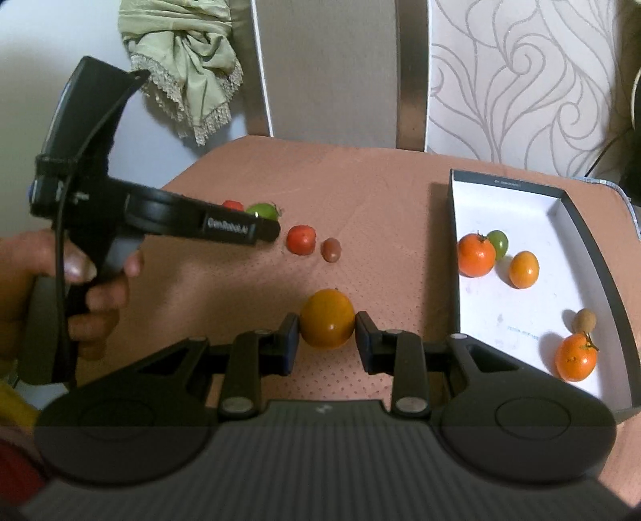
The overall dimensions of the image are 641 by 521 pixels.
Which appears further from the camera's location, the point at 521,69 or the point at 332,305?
the point at 521,69

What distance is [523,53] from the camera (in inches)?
14.81

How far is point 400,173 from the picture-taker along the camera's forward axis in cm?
42.7

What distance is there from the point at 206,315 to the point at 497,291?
0.879ft

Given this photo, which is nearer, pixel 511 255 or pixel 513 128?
pixel 511 255

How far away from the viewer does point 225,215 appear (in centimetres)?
15.5

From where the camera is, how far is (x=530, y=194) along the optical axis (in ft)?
1.051

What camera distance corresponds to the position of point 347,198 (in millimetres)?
381

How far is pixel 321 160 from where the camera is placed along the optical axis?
0.481 meters

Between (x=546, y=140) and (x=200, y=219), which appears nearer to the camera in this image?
(x=200, y=219)

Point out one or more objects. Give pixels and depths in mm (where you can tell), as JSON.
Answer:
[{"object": "orange fruit", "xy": [327, 319], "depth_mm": 132}, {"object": "tray", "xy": [589, 242]}]

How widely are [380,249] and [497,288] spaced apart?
4.89 inches

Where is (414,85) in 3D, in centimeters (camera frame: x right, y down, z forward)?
(15.8, -28.6, 45.6)

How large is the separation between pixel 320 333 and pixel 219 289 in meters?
0.174

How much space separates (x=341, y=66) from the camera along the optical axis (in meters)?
0.484

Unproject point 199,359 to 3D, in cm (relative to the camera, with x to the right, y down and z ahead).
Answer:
(-3.5, 3.2, 7.5)

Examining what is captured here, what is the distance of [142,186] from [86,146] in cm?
3.5

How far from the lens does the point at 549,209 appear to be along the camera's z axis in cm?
31.8
